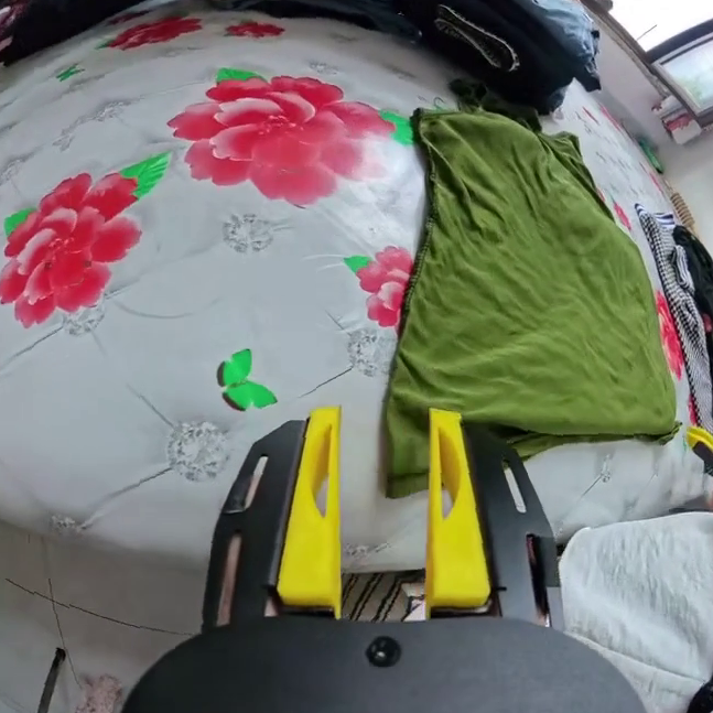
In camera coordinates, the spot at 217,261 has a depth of 19 centimetres.
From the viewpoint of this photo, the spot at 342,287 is 20 centimetres away.
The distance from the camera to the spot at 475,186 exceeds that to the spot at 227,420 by 12 centimetres.
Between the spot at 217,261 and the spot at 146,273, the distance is 5 centimetres.
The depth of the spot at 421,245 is 24 centimetres.
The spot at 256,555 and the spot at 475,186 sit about 34 centimetres from each other.
